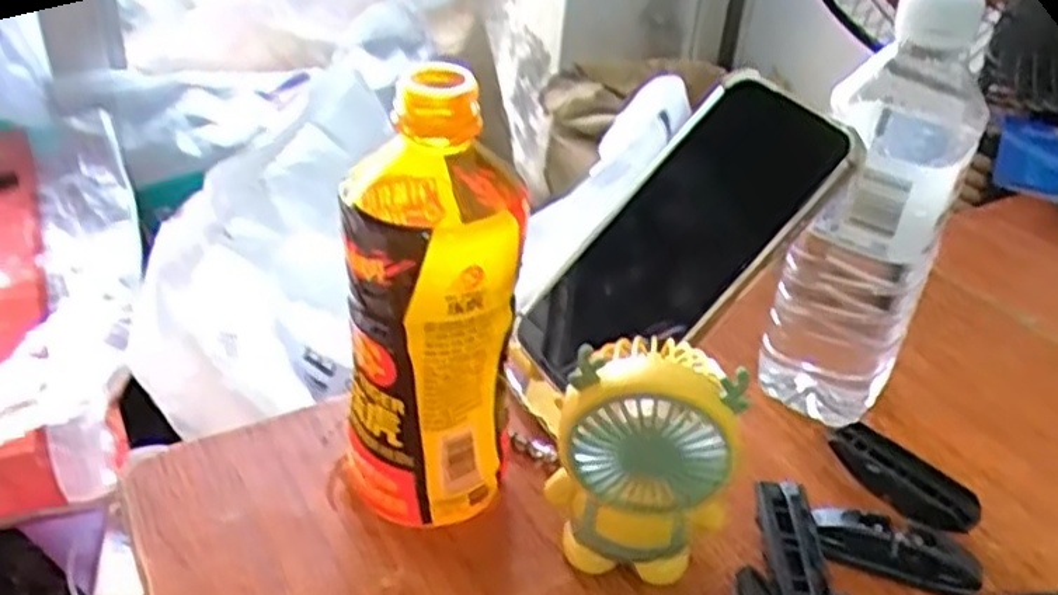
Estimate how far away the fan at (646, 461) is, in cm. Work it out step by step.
Endpoints: (654, 337), (605, 572)
Real span ≈ 9.6 cm
Apparent span = sqrt((654 - 605)^2 + (572 - 337)^2) = 240 px
Focal length ≈ 930 px
Distance = focal length * real span / apparent span = 930 * 9.6 / 240 = 37.2 cm
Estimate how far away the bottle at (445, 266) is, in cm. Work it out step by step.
Endpoints: (436, 61), (436, 527)
Real span ≈ 19.2 cm
Apparent span = 527 - 61 = 466 px
Distance = focal length * real span / apparent span = 930 * 19.2 / 466 = 38.3 cm
